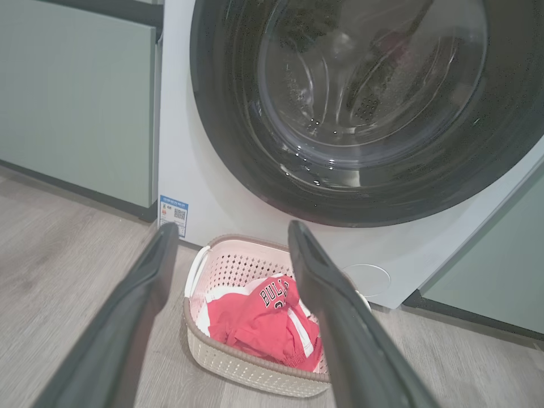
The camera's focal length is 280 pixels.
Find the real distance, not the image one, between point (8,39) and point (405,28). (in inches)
26.9 in
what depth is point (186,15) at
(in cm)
39.8 cm
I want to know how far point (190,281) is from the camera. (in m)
0.425 m
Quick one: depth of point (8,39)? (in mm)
463 mm
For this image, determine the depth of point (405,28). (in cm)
38.4 cm
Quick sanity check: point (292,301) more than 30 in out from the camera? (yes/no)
no
